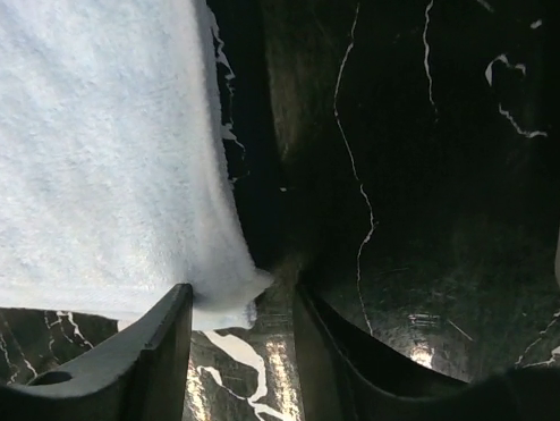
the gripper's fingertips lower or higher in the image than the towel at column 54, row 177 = lower
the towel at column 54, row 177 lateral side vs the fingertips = left
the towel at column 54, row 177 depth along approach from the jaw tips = 0.032m
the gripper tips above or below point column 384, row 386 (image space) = above
